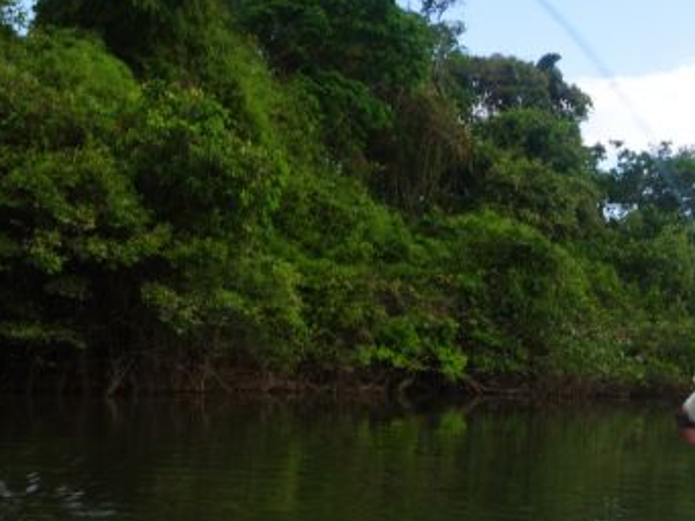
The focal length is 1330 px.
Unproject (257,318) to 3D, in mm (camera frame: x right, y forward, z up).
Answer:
(-1848, 27252, -1196)

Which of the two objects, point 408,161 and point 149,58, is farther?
point 408,161

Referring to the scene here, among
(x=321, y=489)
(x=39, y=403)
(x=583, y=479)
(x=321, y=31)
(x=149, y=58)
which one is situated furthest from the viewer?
(x=321, y=31)

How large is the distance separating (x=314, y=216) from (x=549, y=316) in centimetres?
672

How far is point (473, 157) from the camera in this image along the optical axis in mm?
42241

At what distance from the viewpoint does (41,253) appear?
80.0ft

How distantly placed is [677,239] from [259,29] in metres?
16.1

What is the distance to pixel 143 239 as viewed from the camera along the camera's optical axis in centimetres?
2537

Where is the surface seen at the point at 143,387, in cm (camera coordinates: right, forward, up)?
(-429, 2771, -268)

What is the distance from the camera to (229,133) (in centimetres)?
2715

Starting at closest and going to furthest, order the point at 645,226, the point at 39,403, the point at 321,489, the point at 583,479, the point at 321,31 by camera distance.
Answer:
the point at 321,489 < the point at 583,479 < the point at 39,403 < the point at 321,31 < the point at 645,226

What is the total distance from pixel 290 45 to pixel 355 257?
787cm

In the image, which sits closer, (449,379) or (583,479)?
(583,479)

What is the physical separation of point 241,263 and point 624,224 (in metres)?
22.7

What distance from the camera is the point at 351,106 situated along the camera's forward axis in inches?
1525

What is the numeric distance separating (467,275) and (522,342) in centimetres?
231

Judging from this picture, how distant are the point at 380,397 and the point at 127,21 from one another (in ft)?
36.0

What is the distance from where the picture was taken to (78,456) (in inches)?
550

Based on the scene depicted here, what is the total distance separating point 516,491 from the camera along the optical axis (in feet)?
41.7

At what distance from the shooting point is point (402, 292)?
3370cm

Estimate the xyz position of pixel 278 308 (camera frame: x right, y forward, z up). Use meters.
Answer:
(-1.47, 28.01, -1.01)

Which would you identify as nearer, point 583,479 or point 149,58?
point 583,479

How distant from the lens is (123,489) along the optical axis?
1141 centimetres
